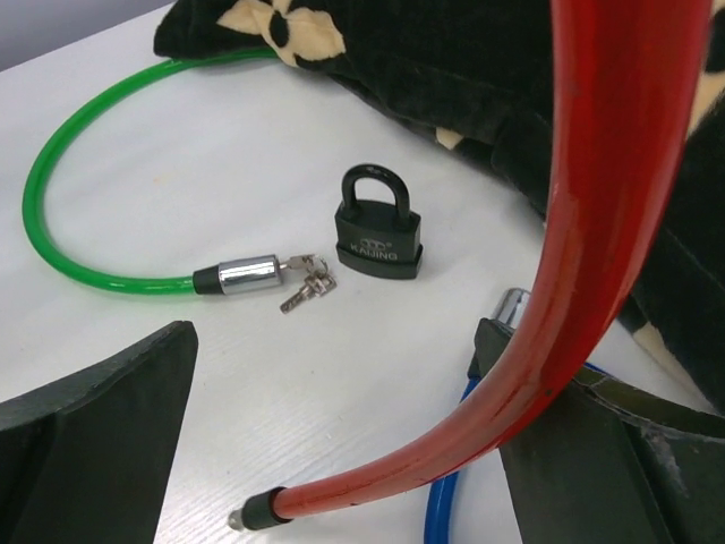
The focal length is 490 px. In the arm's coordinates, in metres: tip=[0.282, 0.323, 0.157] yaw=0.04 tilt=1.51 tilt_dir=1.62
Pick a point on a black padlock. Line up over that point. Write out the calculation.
Black padlock: at (377, 226)
Going straight down, the gripper lands at: (364, 459)
Gap right in the picture ≈ 0.015 m
Gap up in the picture ≈ 0.125 m
Picture right, in the arm's axes = (cos(yaw), sin(yaw)) = (cos(0.04), sin(0.04)) = (0.999, 0.040)
Picture up, in the arm's axes = (-sin(yaw), cos(yaw)) = (-0.040, 0.999)
Move = gap right × picture right + gap up × picture up = 0.015 × (0.999, 0.040) + 0.125 × (-0.040, 0.999) = (0.010, 0.125) m
Goal = tip + move = (0.282, 0.323) + (0.010, 0.125) = (0.292, 0.448) m
Distance to move = √(0.010² + 0.125²) = 0.125 m
Lined up to begin with (within 0.02 m)? 0.125 ≥ 0.02, so no
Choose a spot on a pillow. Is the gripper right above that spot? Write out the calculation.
Pillow: at (444, 61)
Going straight down, the gripper lands at: (364, 459)
Gap right in the picture ≈ 0.065 m
Gap up in the picture ≈ 0.234 m
Picture right, in the arm's axes = (cos(yaw), sin(yaw)) = (cos(0.04), sin(0.04)) = (0.999, 0.040)
Picture up, in the arm's axes = (-sin(yaw), cos(yaw)) = (-0.040, 0.999)
Move = gap right × picture right + gap up × picture up = 0.065 × (0.999, 0.040) + 0.234 × (-0.040, 0.999) = (0.056, 0.236) m
Goal = tip + move = (0.282, 0.323) + (0.056, 0.236) = (0.338, 0.559) m
Distance to move = √(0.056² + 0.236²) = 0.243 m
Lined up (within 0.02 m)? 0.243 ≥ 0.02, so no
